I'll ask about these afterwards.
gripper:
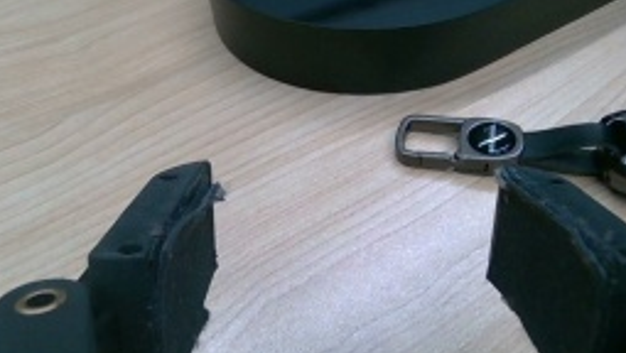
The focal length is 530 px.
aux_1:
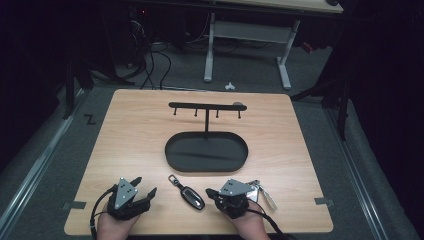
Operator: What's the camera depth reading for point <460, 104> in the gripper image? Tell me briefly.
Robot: 0.208 m from the camera.
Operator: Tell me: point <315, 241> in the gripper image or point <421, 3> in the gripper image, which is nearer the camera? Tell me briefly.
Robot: It's point <315, 241> in the gripper image.
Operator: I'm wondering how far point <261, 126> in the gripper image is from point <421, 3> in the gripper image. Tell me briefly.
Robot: Somewhere around 0.106 m.
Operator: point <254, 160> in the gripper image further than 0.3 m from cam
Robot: no
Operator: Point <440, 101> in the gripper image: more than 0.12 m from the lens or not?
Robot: yes
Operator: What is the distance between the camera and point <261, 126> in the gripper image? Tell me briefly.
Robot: It's roughly 0.207 m from the lens.
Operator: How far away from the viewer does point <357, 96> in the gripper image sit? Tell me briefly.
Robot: Around 0.215 m.
